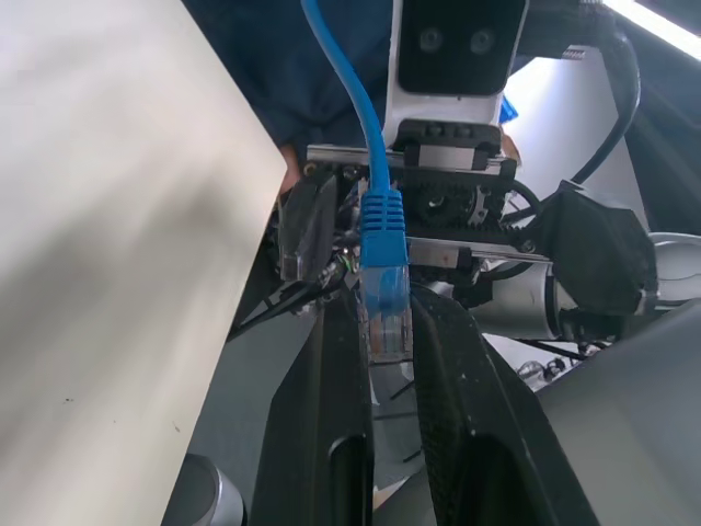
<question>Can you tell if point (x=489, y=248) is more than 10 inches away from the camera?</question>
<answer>No.</answer>
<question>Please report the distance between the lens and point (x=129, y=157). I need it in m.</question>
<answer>I'd estimate 0.285 meters.</answer>
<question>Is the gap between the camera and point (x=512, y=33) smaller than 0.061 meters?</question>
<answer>No.</answer>
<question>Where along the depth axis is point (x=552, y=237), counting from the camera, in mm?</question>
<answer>Estimated at 146 millimeters.</answer>
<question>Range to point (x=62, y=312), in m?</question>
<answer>Looks like 0.193 meters.</answer>
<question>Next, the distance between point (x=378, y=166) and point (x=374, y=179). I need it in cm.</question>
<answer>Close to 0.4 centimeters.</answer>
